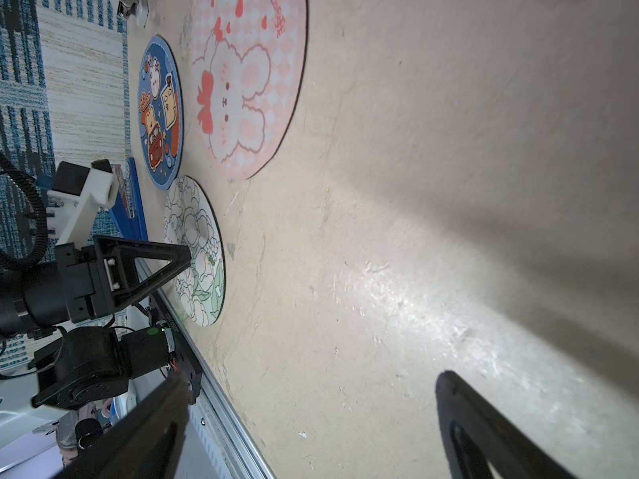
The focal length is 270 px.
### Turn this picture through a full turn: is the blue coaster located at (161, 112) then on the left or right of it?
Left

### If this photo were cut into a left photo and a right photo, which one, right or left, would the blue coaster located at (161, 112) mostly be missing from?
Right

